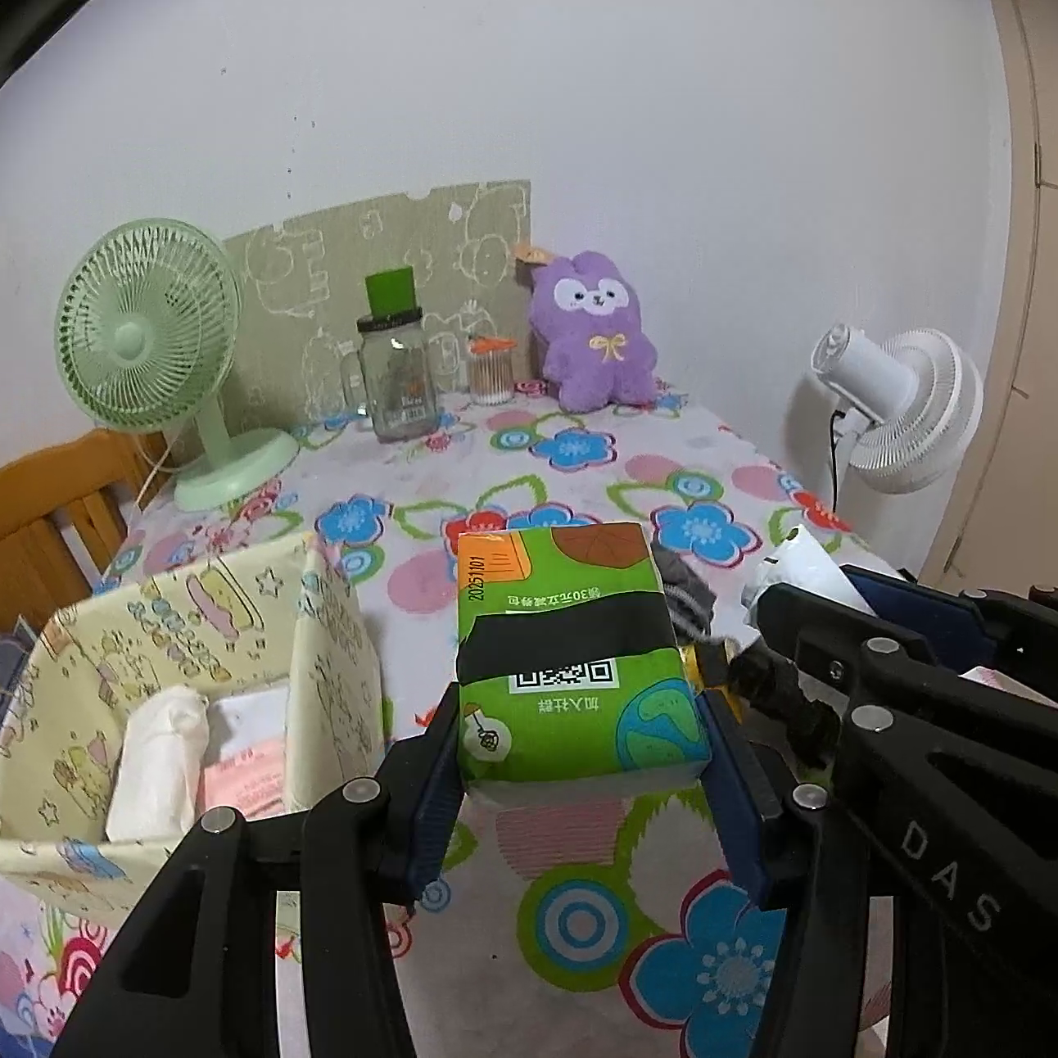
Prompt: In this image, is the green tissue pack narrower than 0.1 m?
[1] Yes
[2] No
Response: [1]

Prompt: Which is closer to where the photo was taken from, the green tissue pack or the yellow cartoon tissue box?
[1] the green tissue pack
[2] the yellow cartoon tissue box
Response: [1]

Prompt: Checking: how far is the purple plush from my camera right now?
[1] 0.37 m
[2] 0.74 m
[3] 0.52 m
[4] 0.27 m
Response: [3]

